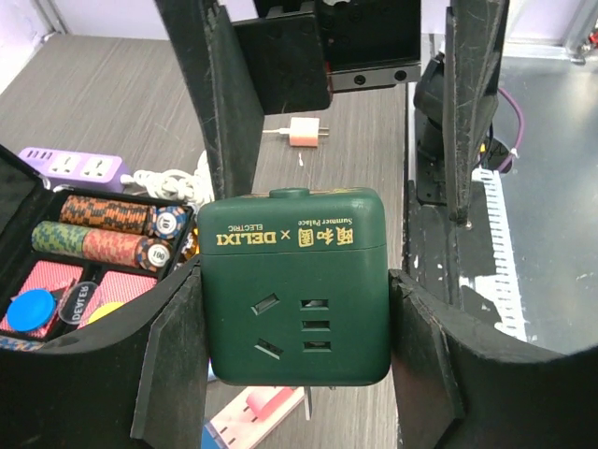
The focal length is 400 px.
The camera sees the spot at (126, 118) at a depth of 68 centimetres.
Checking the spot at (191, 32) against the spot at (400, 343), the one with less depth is the spot at (400, 343).
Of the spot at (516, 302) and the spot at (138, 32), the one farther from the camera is the spot at (138, 32).
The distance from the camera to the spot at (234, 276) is 12 centimetres.
